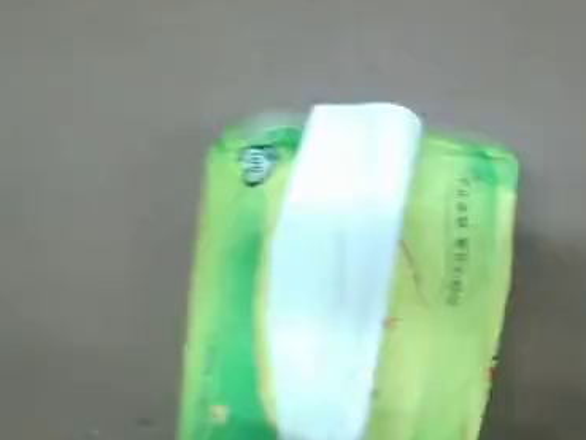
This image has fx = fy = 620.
What's the depth to the green tissue pack located at (345, 320)?
Answer: around 17.6 cm
Of the point at (146, 43) and the point at (405, 436), which is a longer way from the camera?
Answer: the point at (146, 43)
How much farther into the scene does the point at (38, 11) lie than the point at (585, 181)?
Answer: around 5.2 cm
Which sits closer to the camera, the point at (45, 358) or the point at (375, 409), in this frame?
Answer: the point at (375, 409)
Please tell me the depth of the point at (110, 297) as seen from the camera.
Answer: around 27.7 cm
The point at (110, 297) is how far from the green tissue pack located at (345, 320)?
Answer: around 13.8 cm
How long would a straight line from the point at (585, 181) to the point at (38, 11) be?
Answer: around 23.7 cm
